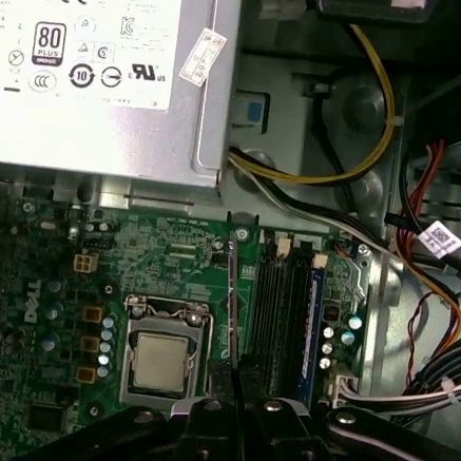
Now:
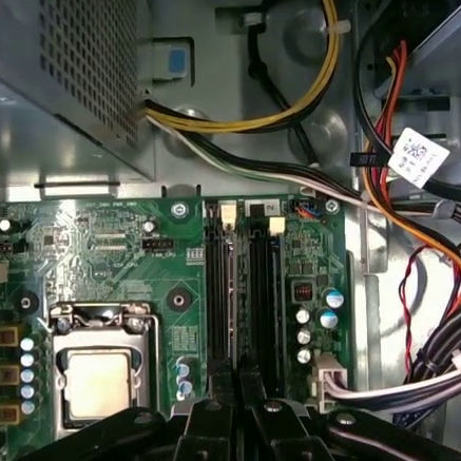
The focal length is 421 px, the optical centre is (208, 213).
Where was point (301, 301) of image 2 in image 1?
[328, 320]
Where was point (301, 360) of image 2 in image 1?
[321, 366]
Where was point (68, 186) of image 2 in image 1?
[151, 200]
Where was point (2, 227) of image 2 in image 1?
[101, 228]
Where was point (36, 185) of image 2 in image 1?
[126, 195]
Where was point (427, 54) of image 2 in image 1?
[459, 153]
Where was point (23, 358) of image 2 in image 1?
[103, 332]
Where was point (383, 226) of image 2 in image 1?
[400, 269]
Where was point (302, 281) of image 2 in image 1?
[331, 304]
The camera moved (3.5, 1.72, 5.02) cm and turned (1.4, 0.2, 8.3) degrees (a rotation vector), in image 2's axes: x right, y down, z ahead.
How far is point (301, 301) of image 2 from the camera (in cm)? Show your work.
In image 1: (328, 320)
Lens distortion: small
Corrected for the turn = (328, 320) rotated by (-1.4, -0.2, -8.3) degrees = (342, 312)
Parallax in x = 342 - 301 = 41 px
Pixels from centre = 342 - 208 = 134 px
Depth = (focal length * move right - pixels from centre * move ahead) / parallax = (421 * 3.5 - 134 * 5.02) / 41 = (1473.5 - 672.68) / 41 = 800.82 / 41 = 19.5 cm
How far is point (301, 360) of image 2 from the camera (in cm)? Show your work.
In image 1: (321, 366)
Lens distortion: small
Corrected for the turn = (321, 366) rotated by (-1.4, -0.2, -8.3) degrees = (342, 360)
Parallax in x = 342 - 301 = 41 px
Pixels from centre = 342 - 208 = 134 px
Depth = (focal length * move right - pixels from centre * move ahead) / parallax = (421 * 3.5 - 134 * 5.02) / 41 = (1473.5 - 672.68) / 41 = 800.82 / 41 = 19.5 cm
